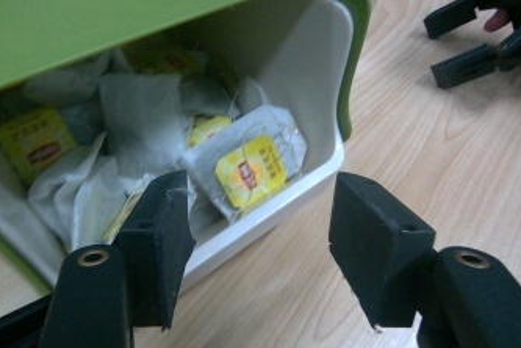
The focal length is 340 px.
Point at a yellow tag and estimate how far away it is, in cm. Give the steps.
Location: (251, 174)
Edge pixels: (224, 188), (279, 158)
Apparent span = √((279 − 224)² + (188 − 158)²) = 63 px
True span ≈ 3.1 cm
Distance from the camera = focal length × true span ÷ apparent span = 340 × 3.1 ÷ 63 = 16.7 cm
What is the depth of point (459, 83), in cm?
27.7
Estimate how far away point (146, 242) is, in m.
0.07
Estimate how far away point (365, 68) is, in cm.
30.6
